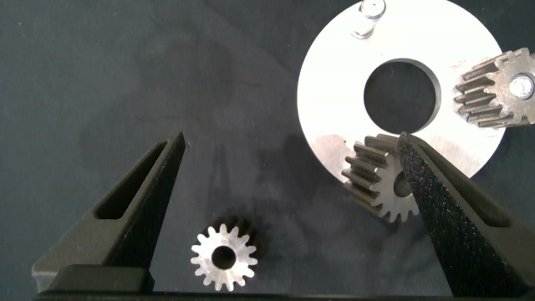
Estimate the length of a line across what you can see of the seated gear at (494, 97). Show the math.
Actual size ~ 4.2 cm
Opposite edges: (494, 57), (494, 127)
Size in pixels = 127 - 57 = 70 px
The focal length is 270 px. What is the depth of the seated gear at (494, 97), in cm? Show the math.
Depth = focal length * actual size / size in pixels = 270 * 4.2 / 70 = 16.2 cm
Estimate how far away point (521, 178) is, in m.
0.181
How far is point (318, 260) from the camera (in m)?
0.188
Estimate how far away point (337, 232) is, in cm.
18.8
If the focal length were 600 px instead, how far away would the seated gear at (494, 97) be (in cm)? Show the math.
Depth = focal length * actual size / size in pixels = 600 * 4.2 / 70 = 36.0 cm
